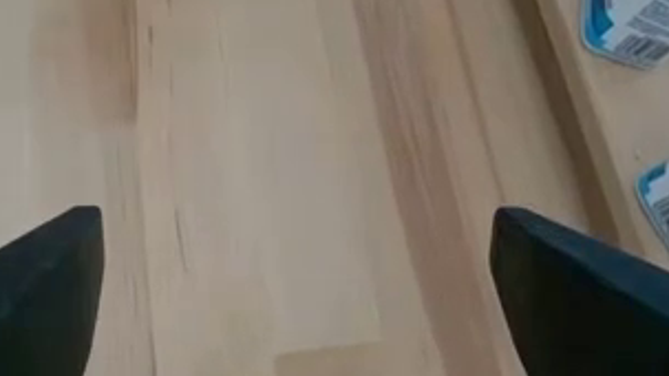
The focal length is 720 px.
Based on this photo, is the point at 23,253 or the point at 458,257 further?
the point at 458,257

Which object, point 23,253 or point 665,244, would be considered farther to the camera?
point 665,244

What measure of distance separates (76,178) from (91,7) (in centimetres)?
8.6

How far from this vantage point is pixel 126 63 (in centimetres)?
31.9

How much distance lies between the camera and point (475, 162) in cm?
34.5

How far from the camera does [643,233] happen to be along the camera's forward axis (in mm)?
299

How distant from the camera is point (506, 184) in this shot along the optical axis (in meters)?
0.344

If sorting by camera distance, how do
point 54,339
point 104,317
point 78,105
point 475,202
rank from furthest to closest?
1. point 475,202
2. point 78,105
3. point 104,317
4. point 54,339

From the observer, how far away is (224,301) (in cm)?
29.6

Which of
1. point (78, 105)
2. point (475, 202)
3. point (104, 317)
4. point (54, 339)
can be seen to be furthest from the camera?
point (475, 202)

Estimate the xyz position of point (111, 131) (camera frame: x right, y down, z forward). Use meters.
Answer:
(-0.099, -0.025, 0.307)

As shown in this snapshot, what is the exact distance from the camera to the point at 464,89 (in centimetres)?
35.6

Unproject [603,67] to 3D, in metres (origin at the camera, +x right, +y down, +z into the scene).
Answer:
(0.115, -0.053, 0.321)

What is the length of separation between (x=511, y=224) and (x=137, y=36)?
0.847ft

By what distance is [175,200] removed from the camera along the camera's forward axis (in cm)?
30.4

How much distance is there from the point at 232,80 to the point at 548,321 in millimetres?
252

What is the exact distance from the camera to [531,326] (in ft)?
0.334

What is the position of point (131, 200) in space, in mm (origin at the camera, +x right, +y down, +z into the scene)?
(-87, 5, 299)

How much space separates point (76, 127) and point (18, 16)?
2.50 inches

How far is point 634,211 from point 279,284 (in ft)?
0.472

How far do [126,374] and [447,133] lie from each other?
0.584 feet

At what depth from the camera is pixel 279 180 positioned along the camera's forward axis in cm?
31.8
